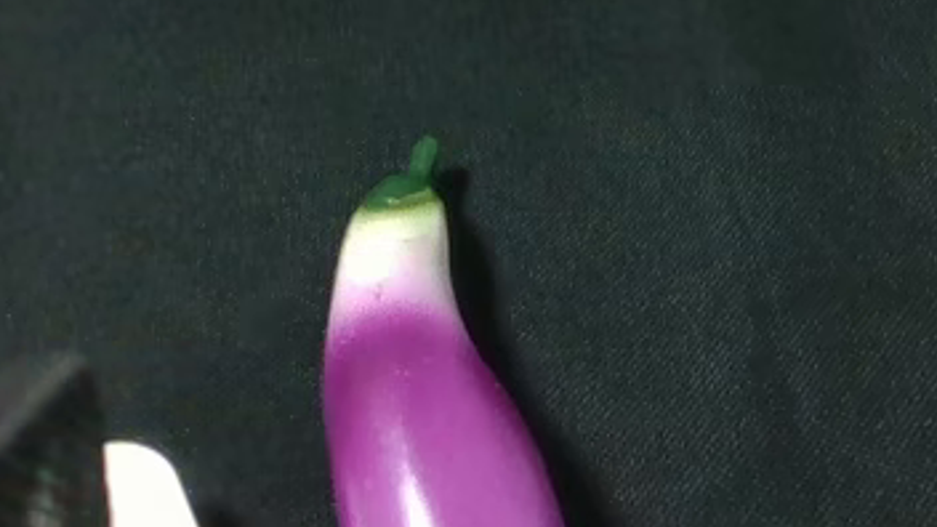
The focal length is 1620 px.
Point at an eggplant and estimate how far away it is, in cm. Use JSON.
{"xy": [448, 467], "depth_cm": 37.6}
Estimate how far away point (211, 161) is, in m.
0.485
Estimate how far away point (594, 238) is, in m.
0.469
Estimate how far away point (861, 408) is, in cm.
43.3
